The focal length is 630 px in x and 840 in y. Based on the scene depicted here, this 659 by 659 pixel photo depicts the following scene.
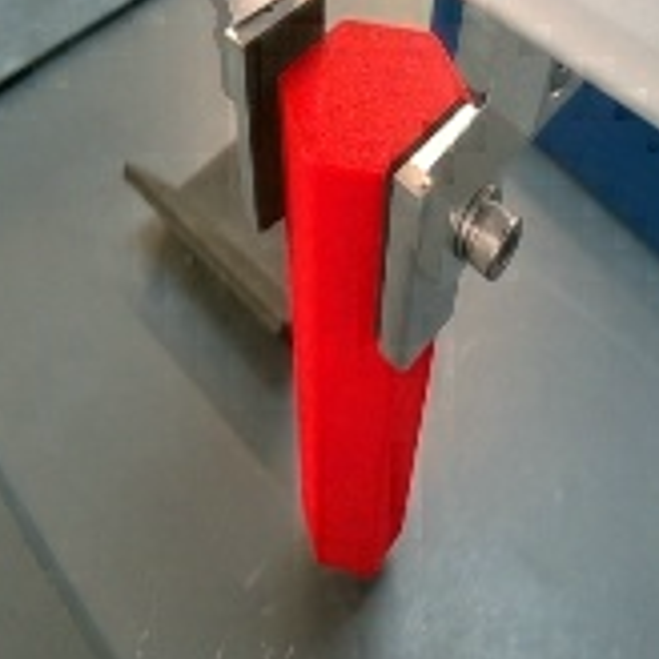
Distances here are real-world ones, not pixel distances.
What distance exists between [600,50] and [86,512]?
258 millimetres

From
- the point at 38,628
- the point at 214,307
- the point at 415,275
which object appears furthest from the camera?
the point at 214,307

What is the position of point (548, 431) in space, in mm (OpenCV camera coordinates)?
(100, 35, 287)

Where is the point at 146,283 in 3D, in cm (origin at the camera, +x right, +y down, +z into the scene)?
(-9.9, -1.8, 33.8)

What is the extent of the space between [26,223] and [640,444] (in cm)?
33.8

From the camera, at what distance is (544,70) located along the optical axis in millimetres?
97

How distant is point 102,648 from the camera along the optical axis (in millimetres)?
244

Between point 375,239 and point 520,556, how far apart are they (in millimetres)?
168

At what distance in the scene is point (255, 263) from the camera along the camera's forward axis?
332mm

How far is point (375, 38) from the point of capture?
0.146 metres

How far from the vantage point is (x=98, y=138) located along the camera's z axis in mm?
398

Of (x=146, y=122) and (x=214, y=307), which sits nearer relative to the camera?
(x=214, y=307)

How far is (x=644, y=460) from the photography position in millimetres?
278

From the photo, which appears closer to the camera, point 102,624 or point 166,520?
point 102,624

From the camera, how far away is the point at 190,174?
0.379 meters

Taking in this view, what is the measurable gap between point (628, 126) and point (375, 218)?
25.0 cm

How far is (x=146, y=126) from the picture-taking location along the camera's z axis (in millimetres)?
402

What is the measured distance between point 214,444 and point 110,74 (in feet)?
0.797

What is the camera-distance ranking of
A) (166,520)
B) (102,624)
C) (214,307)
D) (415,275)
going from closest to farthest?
1. (415,275)
2. (102,624)
3. (166,520)
4. (214,307)

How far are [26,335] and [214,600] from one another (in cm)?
15.5

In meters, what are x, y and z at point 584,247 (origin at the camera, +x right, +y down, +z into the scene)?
(0.137, -0.033, 0.341)

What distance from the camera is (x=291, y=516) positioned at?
27.0 centimetres

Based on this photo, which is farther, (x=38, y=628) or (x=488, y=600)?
(x=488, y=600)
